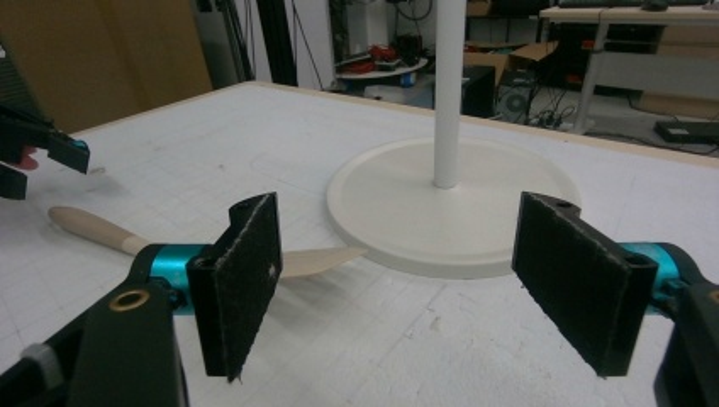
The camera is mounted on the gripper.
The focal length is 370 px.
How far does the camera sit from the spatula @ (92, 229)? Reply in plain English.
The spatula @ (92, 229) sits about 29.9 centimetres away.

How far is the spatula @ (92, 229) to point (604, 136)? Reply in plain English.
Somewhere around 220.9 centimetres.

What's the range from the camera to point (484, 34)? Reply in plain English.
The camera is 312.7 centimetres from point (484, 34).

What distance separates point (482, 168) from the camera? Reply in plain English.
About 33.6 centimetres from the camera.

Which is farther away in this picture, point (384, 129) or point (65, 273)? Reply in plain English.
It's point (384, 129).

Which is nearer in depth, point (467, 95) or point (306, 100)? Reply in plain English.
Should be point (306, 100).

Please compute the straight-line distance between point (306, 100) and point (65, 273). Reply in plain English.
It comes to 42.0 centimetres.

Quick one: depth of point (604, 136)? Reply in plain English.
Estimated at 189.2 centimetres.

